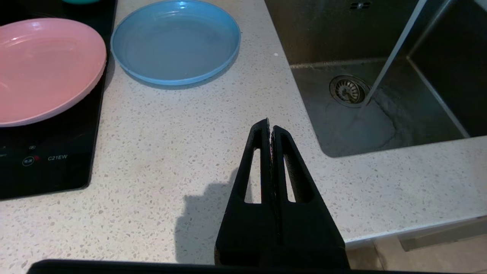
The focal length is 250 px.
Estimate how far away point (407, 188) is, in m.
0.295
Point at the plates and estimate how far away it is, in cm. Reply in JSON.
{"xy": [175, 42], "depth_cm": 40.4}
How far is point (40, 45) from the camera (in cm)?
36.3
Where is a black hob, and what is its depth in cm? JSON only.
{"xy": [45, 160], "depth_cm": 28.2}
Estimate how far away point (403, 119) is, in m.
0.638
